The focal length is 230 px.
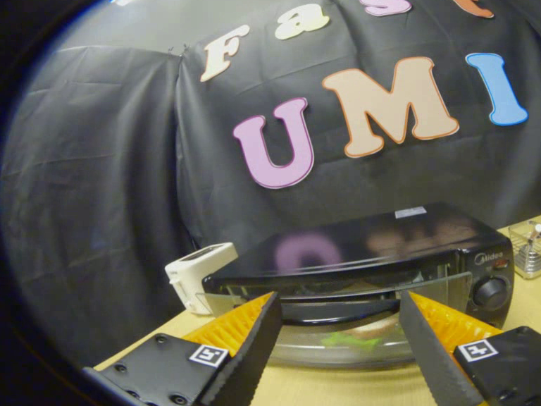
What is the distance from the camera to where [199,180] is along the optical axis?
89.6cm

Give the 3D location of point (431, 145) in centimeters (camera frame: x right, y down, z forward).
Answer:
(42.3, -18.9, 49.6)

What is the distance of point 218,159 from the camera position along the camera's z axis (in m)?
0.856

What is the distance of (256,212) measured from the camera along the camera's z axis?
80.6 centimetres

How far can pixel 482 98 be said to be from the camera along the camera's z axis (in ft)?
1.254

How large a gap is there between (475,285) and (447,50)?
777mm

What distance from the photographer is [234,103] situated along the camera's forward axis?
2.640ft

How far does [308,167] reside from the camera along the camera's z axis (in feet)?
2.245

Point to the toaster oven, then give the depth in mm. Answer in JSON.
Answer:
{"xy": [366, 262], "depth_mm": 181}

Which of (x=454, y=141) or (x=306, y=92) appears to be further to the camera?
(x=306, y=92)

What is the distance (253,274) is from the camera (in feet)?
0.764

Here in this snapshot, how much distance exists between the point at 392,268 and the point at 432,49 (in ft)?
2.495

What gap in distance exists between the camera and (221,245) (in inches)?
29.06

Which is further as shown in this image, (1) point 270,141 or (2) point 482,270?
(1) point 270,141

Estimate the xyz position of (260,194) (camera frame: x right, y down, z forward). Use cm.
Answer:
(-3.6, -3.1, 78.8)

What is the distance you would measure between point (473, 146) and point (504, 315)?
564 mm

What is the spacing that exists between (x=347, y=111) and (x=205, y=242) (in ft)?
2.543

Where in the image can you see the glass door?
[337,349]
